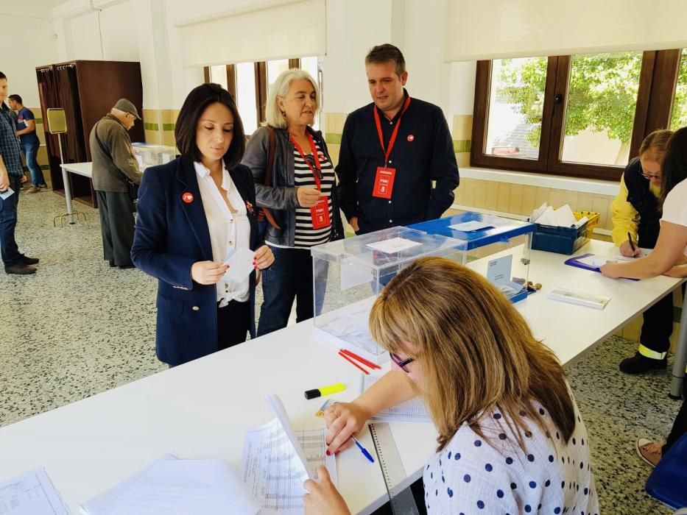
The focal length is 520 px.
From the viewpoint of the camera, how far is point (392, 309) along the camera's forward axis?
822mm

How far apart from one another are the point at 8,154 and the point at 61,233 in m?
1.61

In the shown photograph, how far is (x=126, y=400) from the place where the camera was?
1284mm

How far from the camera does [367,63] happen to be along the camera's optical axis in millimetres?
2479

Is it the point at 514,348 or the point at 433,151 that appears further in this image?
the point at 433,151

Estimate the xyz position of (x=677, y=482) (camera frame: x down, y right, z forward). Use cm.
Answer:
(58, 86, 134)

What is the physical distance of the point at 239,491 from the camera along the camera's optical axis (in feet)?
3.09

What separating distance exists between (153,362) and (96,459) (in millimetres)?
1932

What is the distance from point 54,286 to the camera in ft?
13.7

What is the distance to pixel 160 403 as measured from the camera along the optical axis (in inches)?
50.2

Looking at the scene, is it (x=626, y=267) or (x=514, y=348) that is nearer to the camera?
(x=514, y=348)

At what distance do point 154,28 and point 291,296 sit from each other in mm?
5361

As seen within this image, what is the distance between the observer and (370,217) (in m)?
2.67

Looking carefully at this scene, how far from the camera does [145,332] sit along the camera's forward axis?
10.8 feet

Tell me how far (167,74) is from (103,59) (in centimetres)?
200

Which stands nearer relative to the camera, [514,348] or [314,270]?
[514,348]

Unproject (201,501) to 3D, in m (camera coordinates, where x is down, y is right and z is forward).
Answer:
(0.43, -0.25, 0.92)

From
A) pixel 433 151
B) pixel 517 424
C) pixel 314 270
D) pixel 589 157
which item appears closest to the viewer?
pixel 517 424

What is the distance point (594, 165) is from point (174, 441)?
9.88ft

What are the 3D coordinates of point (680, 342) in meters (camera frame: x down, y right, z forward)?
(0.40, 1.59, 2.46)

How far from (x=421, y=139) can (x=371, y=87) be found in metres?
0.35

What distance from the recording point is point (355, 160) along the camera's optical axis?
8.92 feet

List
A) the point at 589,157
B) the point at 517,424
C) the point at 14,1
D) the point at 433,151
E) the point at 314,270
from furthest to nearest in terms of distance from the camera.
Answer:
the point at 14,1
the point at 589,157
the point at 433,151
the point at 314,270
the point at 517,424
